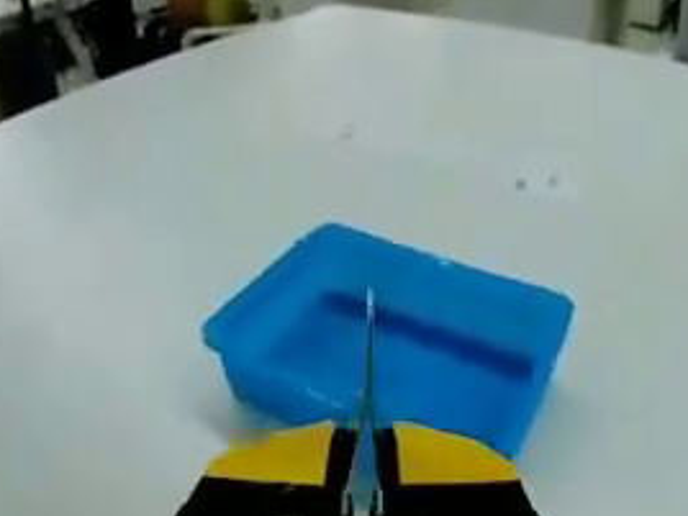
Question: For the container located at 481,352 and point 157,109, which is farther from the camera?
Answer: point 157,109

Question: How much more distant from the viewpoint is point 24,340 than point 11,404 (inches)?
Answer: approximately 1.8 in

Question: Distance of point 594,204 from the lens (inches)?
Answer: approximately 17.8 in

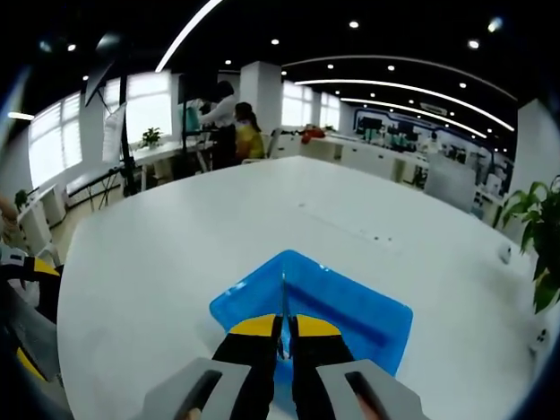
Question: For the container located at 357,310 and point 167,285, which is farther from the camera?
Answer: point 167,285

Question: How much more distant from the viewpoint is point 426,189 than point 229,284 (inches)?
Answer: approximately 33.9 in

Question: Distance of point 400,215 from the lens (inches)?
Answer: approximately 17.8 in

